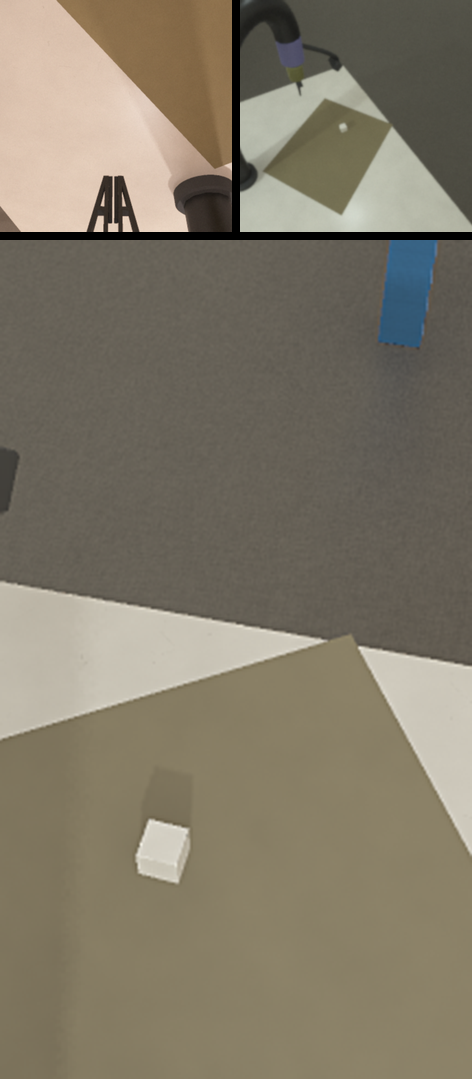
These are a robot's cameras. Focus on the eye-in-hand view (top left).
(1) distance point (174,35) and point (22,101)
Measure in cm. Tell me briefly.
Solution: Point (22,101) lies at a distance from point (174,35) of about 16.8 cm.
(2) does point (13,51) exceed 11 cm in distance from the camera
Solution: yes
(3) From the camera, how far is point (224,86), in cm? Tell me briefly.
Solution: The z-distance from the camera to point (224,86) is 26.3 cm.
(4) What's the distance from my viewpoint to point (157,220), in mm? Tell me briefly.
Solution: The depth of point (157,220) is 463 mm.
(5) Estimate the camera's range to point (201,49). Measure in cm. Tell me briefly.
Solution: Measured from the camera, point (201,49) is 23.5 cm away.
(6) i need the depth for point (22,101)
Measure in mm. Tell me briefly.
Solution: The z-distance from the camera to point (22,101) is 279 mm.
